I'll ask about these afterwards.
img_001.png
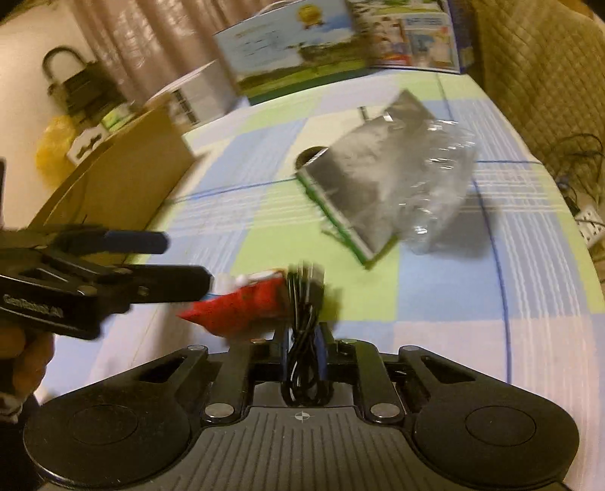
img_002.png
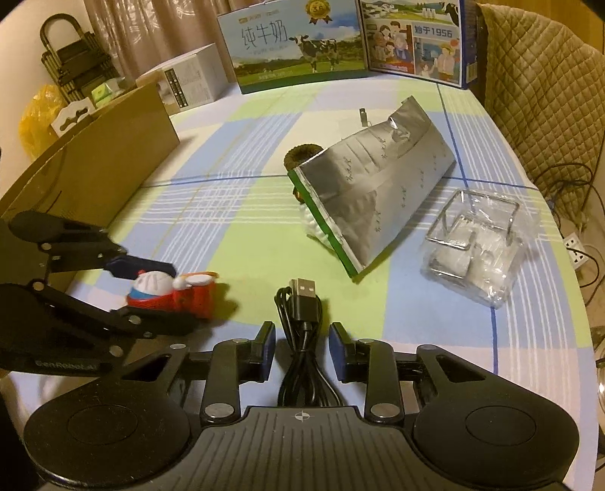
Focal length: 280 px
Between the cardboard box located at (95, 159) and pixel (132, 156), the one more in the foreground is the cardboard box located at (95, 159).
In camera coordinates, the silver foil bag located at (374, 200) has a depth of 18.6 cm.
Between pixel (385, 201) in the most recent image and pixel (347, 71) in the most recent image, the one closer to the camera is pixel (385, 201) in the most recent image.
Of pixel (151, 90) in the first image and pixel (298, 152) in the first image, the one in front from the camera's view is pixel (298, 152) in the first image.
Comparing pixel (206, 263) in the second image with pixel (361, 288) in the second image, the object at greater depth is pixel (206, 263) in the second image.
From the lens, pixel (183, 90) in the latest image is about 53.4 cm away.
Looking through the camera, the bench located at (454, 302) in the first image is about 16.7 cm away.
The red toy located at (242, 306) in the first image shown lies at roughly 16.7 cm from the camera.
